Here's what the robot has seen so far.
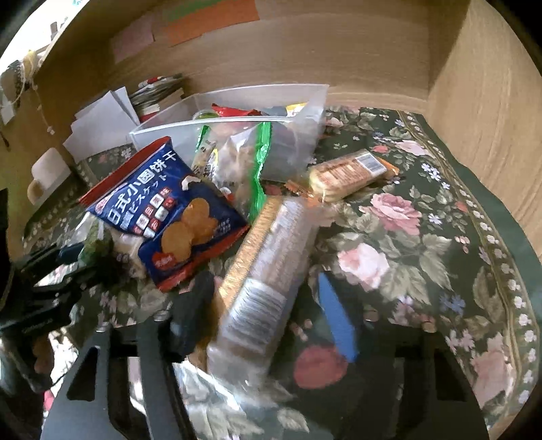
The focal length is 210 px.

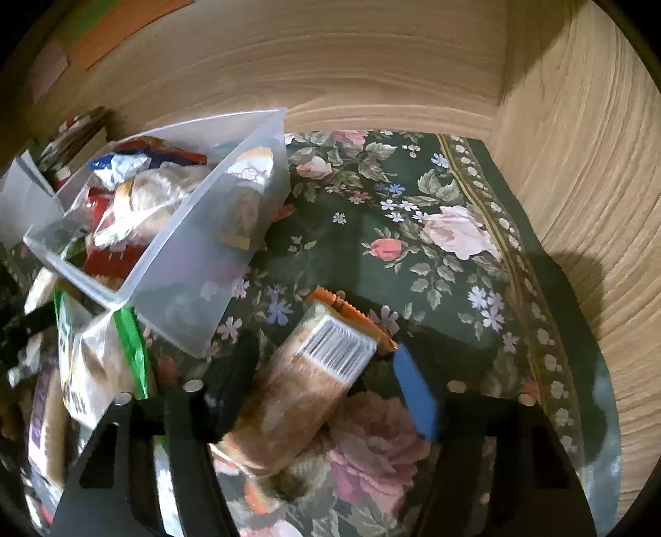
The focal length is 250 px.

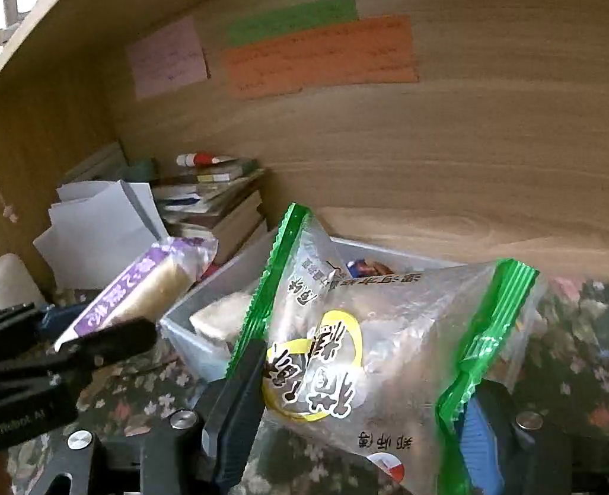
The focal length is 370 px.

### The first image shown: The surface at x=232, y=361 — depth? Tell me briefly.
0.075m, roughly.

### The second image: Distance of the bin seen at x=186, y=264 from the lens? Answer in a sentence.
It's 0.099m away.

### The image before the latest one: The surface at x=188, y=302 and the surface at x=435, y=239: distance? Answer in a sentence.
That's roughly 0.147m.

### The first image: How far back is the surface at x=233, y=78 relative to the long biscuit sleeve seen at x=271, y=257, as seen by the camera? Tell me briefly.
Approximately 0.241m.

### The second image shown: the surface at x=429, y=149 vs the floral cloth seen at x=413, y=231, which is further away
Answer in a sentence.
The surface at x=429, y=149, it's more distant.

